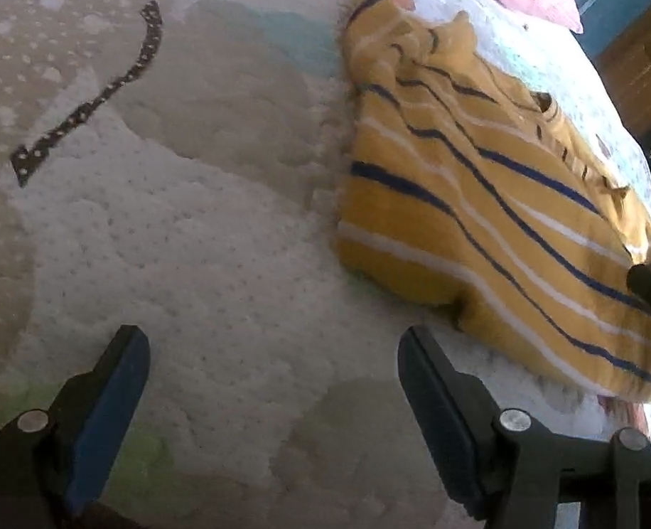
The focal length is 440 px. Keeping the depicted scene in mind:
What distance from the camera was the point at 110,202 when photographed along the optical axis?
0.12 m

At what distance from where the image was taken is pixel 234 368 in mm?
132

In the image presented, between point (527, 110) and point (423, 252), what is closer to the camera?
point (423, 252)

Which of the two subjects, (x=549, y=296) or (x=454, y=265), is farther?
(x=549, y=296)

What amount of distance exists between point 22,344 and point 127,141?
0.08 meters

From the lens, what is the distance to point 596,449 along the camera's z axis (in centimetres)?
7.3

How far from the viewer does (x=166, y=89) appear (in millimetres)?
156

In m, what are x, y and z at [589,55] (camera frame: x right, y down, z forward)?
(2.140, -1.537, 2.696)

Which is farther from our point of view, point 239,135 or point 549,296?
point 549,296

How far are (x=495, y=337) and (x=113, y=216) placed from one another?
5.80 inches

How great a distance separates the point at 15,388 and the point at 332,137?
0.551 ft

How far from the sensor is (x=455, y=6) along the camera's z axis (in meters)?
0.44

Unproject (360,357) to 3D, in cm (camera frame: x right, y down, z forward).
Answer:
(1.3, 3.4, 15.7)

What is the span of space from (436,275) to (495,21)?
1.687ft

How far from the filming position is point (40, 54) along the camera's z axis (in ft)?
0.42

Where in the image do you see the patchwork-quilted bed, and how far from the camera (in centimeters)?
(152, 252), 12.8 centimeters

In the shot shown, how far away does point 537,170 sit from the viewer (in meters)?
0.22

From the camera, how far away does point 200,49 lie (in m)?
0.18
